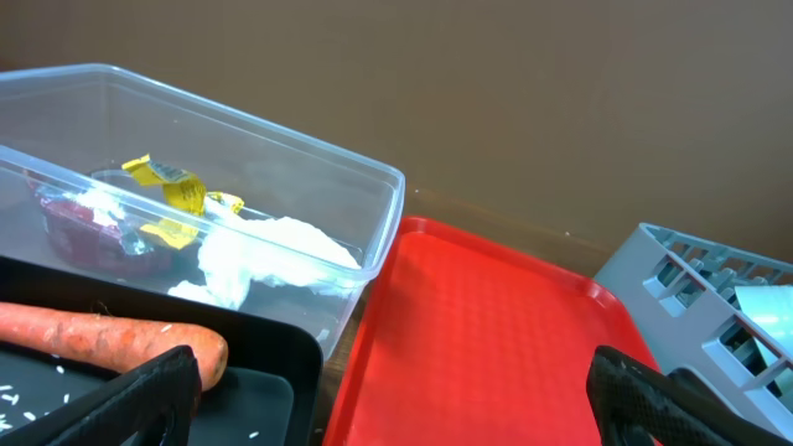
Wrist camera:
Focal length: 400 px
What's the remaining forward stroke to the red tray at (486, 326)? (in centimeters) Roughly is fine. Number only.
24
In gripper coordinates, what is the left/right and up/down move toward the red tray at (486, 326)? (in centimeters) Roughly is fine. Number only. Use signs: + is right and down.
[9, 19]
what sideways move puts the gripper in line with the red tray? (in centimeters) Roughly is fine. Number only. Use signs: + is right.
9
